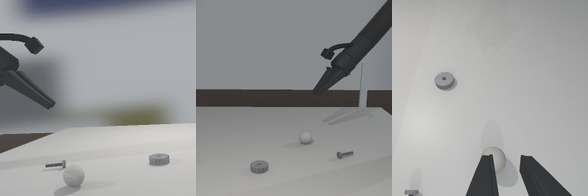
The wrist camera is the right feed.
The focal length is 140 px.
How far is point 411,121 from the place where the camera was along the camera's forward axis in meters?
0.275

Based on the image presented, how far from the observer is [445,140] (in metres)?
0.260

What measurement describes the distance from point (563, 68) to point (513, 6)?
34.1 cm

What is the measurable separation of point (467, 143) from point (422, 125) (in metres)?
0.098

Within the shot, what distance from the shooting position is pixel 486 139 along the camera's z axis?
0.875ft

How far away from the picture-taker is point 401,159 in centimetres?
23.6

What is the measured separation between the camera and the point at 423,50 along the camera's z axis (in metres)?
0.396

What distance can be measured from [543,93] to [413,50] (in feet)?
1.204

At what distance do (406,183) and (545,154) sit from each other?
0.777 feet

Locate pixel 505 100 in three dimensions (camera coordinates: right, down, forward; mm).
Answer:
(33, 6, 317)

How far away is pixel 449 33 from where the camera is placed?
444 millimetres

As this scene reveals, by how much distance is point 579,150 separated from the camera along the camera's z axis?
26.8 centimetres

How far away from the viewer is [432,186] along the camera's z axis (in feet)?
0.719

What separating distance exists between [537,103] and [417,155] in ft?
0.847

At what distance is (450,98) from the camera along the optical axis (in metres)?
0.312

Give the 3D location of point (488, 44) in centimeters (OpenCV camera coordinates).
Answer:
(-0.6, -15.9, 42.4)

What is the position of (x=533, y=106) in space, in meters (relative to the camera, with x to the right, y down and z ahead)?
(0.092, 0.019, 0.313)
